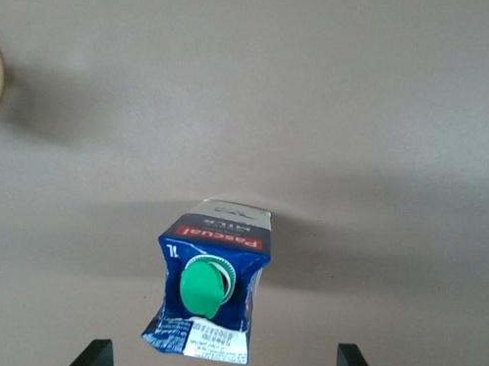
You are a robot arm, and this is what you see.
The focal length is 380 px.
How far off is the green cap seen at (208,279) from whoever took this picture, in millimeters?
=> 222 millimeters
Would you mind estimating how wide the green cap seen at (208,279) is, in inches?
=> 1.3 inches
